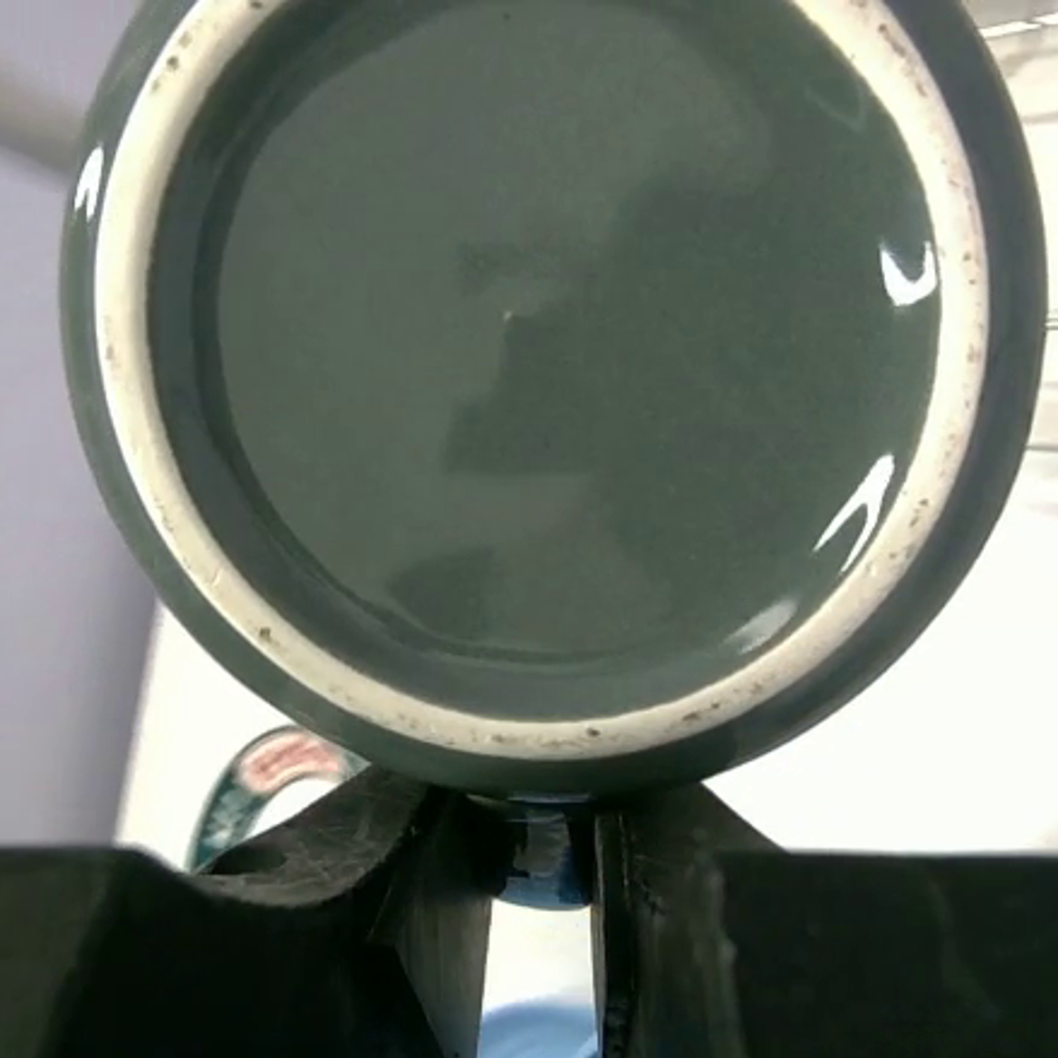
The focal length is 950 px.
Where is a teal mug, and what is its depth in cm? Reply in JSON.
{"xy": [555, 362], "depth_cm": 8.1}
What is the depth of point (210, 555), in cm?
8.0
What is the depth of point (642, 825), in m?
0.085
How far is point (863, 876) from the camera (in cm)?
3.4
